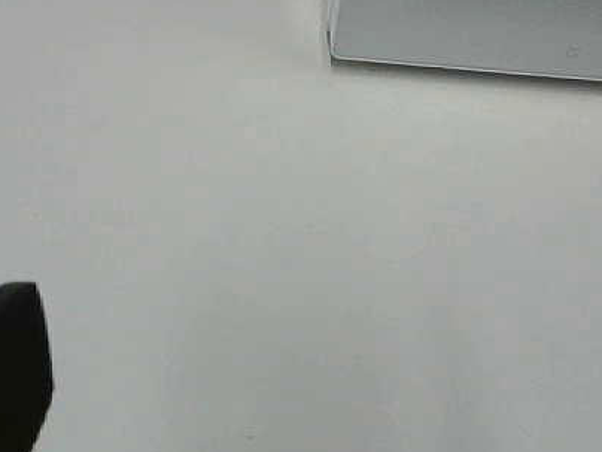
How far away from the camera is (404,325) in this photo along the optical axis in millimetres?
405

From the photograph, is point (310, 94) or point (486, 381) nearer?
point (486, 381)

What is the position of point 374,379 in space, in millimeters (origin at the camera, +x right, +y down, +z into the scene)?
(38, 78, 386)

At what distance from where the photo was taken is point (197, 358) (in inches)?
15.24

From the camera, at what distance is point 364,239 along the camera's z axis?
436mm

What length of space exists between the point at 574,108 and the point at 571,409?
226 mm

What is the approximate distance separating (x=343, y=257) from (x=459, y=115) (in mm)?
145

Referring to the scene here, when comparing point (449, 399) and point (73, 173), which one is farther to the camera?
point (73, 173)

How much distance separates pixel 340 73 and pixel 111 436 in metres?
0.280

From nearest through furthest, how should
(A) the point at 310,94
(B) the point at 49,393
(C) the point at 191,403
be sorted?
(B) the point at 49,393
(C) the point at 191,403
(A) the point at 310,94

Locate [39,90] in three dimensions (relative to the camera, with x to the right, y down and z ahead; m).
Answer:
(-0.170, -0.089, 0.488)

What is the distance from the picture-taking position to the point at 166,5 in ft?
1.796

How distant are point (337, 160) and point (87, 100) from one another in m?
0.168

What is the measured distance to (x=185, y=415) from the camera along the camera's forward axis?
37.0 cm

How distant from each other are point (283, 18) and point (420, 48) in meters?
0.117

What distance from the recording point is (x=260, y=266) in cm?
42.1

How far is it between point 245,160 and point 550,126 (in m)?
0.212

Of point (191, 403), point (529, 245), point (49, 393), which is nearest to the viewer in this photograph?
point (49, 393)

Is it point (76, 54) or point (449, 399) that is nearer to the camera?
point (449, 399)

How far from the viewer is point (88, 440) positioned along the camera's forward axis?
36.1cm

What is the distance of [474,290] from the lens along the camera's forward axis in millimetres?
415

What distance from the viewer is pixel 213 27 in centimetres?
53.7

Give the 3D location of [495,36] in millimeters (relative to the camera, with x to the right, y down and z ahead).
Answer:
(132, -128, 482)
